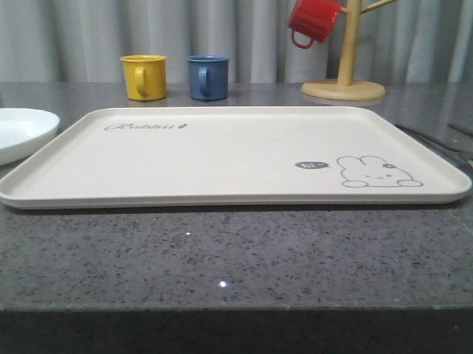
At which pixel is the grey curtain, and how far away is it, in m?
(42, 41), 0.749 m
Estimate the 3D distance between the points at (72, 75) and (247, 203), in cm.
73.2
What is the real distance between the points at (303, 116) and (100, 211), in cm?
32.5
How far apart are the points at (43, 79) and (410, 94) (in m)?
0.783
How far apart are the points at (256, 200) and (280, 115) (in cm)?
26.4
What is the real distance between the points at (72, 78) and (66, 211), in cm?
67.1
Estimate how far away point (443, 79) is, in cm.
81.5
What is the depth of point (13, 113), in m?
0.474
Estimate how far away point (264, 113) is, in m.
0.508
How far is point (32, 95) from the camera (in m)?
0.783
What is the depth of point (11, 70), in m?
0.766
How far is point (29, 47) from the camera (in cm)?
74.9
